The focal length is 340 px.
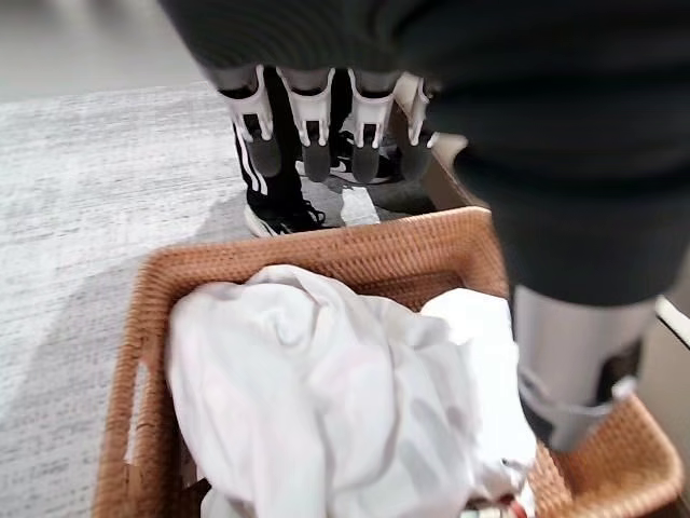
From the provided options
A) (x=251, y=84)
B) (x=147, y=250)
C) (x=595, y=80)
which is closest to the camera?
(x=595, y=80)

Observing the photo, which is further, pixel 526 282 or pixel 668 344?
pixel 668 344

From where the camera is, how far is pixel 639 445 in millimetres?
235

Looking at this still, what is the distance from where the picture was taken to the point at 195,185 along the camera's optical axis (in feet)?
2.037

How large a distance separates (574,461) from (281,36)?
363 millimetres

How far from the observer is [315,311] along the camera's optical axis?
0.284 meters

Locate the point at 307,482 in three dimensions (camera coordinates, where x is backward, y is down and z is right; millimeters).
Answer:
(-207, 125, -27)

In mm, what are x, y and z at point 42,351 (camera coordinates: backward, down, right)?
(-417, 90, -384)

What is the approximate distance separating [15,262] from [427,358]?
0.601 metres

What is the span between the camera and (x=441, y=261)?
1.264 ft

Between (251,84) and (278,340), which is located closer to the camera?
(251,84)

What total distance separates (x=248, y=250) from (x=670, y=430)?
0.400 m

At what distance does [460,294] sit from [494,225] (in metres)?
0.284

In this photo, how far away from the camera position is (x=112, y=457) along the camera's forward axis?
0.211 metres

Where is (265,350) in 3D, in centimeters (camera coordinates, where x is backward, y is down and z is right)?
(-26.3, 5.6, -6.8)

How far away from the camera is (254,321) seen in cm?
27.9

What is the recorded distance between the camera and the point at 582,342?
67 millimetres

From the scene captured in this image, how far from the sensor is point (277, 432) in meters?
0.225

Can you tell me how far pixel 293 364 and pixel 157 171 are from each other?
0.562 m

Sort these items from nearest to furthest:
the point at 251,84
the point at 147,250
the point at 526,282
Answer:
the point at 526,282 → the point at 251,84 → the point at 147,250

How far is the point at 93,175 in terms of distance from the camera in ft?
2.015

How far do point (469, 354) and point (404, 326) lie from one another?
58 mm

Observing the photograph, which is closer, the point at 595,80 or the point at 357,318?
the point at 595,80
